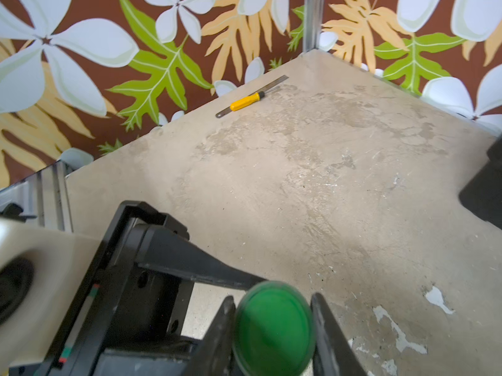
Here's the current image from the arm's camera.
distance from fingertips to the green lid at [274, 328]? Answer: About 13 millimeters
